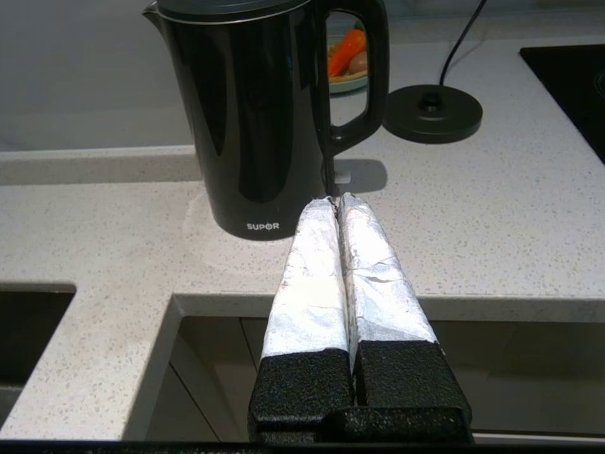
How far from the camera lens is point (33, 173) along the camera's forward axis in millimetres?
523

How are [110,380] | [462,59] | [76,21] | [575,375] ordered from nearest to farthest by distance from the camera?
[110,380] → [76,21] → [575,375] → [462,59]

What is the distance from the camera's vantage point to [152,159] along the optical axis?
1.641 feet

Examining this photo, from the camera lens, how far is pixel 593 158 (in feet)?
1.61

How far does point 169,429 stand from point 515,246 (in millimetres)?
393

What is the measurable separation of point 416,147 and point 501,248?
7.17 inches

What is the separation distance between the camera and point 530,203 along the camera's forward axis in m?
0.45

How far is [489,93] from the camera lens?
608mm

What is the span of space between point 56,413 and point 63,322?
0.09 m

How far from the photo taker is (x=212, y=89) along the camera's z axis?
0.33m

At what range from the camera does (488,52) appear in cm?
69.8

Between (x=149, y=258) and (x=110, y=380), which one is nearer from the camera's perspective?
(x=110, y=380)

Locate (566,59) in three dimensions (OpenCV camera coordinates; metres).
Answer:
(0.425, -0.270, 0.659)

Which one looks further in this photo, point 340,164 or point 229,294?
point 340,164

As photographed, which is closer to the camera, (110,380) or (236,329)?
(110,380)

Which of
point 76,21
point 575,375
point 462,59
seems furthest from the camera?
point 462,59

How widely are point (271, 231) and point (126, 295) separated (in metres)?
0.16

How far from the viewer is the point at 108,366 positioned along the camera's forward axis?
13.63 inches

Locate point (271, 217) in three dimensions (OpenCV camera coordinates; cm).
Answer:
(-3.2, -1.1, 41.3)

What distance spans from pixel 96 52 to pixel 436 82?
478mm

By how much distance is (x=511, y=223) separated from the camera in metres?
0.43

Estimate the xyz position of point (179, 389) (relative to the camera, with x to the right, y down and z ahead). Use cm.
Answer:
(-13.0, 17.2, 42.7)

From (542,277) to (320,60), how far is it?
0.28 meters
